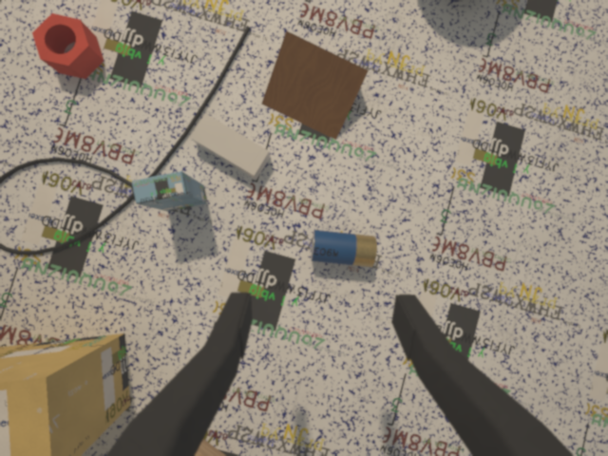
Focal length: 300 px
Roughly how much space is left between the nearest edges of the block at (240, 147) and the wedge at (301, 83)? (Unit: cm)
3.6
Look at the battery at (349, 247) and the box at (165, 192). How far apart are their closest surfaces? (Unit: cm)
9.3
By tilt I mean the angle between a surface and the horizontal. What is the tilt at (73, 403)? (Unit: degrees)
90
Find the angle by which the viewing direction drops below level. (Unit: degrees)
87
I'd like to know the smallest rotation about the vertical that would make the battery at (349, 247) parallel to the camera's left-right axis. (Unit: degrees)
6
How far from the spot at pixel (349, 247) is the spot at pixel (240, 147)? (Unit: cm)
11.8
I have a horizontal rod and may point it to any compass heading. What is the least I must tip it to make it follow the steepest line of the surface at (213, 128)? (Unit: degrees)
0
